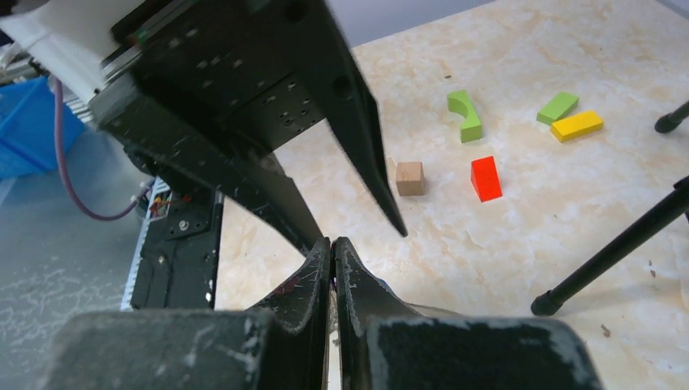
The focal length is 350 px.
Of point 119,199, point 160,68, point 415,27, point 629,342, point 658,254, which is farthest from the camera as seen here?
point 415,27

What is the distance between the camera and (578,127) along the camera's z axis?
41.6cm

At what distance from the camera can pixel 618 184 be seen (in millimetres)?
375

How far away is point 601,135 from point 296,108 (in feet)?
1.355

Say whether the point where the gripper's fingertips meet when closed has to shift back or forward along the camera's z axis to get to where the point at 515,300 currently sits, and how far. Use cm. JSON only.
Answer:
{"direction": "forward", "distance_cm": 18.5}

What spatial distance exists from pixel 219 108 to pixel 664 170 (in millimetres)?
454

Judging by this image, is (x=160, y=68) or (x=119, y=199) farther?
(x=119, y=199)

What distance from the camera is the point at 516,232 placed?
1.224 feet

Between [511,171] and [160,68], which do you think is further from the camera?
[511,171]

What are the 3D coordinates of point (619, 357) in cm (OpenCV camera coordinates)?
(22.7, 13.3, 28.7)

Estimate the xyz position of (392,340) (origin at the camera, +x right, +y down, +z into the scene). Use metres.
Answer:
(0.004, 0.013, 0.032)

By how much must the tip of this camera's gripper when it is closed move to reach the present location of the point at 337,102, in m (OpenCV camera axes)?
(0.001, -0.056, -0.018)

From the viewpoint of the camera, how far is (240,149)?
0.501 ft

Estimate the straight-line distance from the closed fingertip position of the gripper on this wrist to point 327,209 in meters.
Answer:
0.311

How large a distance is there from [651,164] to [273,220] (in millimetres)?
430

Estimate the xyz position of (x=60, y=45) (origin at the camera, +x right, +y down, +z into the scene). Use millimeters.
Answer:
(-89, -48, 109)

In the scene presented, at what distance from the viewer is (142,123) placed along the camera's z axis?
117 millimetres

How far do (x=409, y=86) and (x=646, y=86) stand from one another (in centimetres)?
30.8

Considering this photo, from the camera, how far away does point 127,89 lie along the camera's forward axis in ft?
0.362

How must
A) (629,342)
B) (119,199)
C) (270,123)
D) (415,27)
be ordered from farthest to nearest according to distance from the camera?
(415,27)
(119,199)
(629,342)
(270,123)

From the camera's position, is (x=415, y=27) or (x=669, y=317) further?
(x=415, y=27)

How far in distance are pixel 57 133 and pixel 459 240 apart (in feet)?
1.506

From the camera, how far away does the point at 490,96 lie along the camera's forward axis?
0.502m

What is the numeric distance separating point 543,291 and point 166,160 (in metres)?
0.342

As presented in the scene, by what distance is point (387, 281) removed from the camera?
37.9 cm

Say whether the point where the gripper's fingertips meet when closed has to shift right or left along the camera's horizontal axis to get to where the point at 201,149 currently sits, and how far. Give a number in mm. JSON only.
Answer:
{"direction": "left", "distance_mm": 50}

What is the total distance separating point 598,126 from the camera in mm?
416
